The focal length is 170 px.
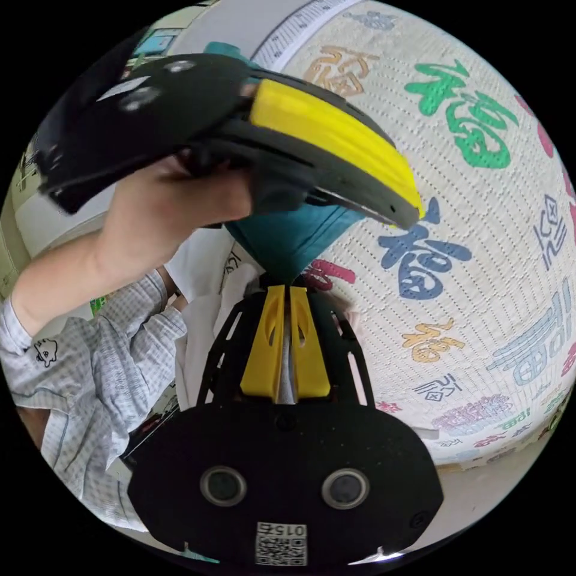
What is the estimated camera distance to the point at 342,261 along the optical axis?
201mm

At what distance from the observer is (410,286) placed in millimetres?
163

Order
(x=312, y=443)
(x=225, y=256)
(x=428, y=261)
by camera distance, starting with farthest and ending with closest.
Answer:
(x=225, y=256)
(x=428, y=261)
(x=312, y=443)

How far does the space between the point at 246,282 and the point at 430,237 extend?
0.204 meters

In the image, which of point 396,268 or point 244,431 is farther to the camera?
point 396,268

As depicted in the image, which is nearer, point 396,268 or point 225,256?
point 396,268

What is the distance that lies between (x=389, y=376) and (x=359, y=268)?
208 mm

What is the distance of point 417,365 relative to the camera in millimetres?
201

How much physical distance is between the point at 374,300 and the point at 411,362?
12.5 cm

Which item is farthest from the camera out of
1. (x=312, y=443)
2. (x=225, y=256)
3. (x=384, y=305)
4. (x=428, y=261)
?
(x=225, y=256)

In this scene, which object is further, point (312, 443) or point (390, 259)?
point (390, 259)

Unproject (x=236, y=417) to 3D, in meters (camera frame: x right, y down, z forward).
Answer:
(-0.017, 0.041, 0.045)

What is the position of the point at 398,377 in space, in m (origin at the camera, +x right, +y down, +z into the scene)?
(0.191, 0.147, 0.235)

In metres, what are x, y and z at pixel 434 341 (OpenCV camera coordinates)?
(0.194, 0.064, 0.168)

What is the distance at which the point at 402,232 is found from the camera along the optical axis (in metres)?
0.141

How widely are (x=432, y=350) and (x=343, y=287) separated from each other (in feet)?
0.526

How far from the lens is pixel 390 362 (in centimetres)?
22.9

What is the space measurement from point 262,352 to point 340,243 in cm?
16.4

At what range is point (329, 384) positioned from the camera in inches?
2.37

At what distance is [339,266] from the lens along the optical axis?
0.207 meters

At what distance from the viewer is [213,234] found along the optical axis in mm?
332

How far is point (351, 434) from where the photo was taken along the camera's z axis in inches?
1.57

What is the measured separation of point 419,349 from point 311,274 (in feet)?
0.638
